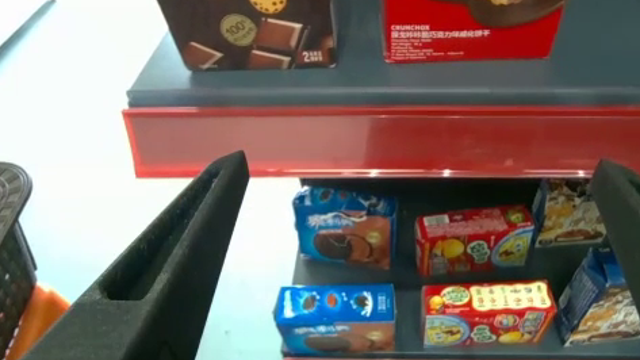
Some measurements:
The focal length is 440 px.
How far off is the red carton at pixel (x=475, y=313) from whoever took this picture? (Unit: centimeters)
Its depth is about 49.2 centimeters.
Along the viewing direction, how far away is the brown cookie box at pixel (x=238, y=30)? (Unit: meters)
It's about 0.235 meters away.
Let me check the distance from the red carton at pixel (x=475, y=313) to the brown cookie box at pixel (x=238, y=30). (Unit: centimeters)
About 38.2 centimeters, straight-line.
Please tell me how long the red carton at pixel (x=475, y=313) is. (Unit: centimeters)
Approximately 14.5 centimeters.
